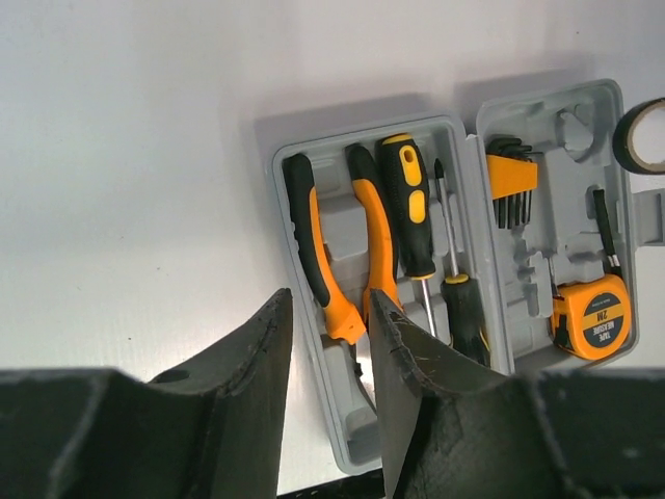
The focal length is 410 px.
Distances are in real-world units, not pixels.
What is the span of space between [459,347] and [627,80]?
241 millimetres

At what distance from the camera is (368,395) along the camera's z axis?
0.242 m

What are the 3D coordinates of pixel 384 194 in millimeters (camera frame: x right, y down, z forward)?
(27, -31, 225)

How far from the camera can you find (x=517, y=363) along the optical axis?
0.957 ft

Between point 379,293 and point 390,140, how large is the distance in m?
0.114

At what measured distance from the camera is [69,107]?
0.629 ft

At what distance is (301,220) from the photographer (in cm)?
21.1

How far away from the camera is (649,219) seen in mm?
283

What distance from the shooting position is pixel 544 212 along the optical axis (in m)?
0.275

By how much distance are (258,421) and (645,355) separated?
393mm

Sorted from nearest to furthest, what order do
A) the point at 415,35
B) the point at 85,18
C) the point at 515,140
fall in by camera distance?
1. the point at 85,18
2. the point at 415,35
3. the point at 515,140

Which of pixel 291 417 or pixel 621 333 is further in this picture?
pixel 621 333

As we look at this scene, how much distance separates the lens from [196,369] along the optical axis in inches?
3.08

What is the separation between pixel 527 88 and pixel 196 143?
22.0cm

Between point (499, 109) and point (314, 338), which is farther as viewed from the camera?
point (499, 109)

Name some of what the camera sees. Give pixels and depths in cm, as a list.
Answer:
- tape measure (594,317): 28.4 cm
- hex keys (509,177): 26.2 cm
- pliers (313,250): 21.4 cm

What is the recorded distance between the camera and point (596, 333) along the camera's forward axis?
0.938 feet

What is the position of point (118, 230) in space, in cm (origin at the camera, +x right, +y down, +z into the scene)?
(-11.1, -1.0, 20.5)
